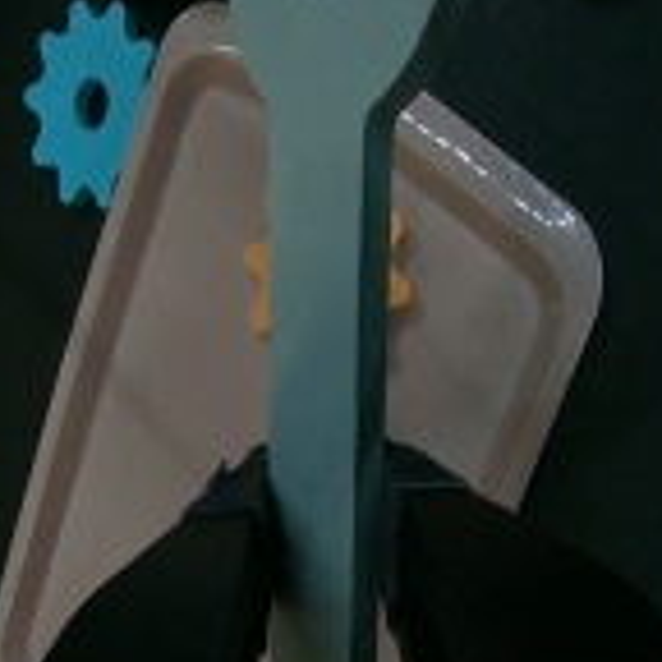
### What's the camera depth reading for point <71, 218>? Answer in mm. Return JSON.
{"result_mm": 252}

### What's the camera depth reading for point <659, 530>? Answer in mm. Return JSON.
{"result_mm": 214}

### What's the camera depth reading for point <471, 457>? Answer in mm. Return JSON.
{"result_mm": 222}

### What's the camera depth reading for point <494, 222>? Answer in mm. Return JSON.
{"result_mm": 213}

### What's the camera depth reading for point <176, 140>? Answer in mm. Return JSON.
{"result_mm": 239}

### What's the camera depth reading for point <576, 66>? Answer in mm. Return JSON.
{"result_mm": 218}

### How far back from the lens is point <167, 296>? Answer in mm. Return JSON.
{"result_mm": 243}

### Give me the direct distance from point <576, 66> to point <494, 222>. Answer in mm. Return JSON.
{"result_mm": 43}

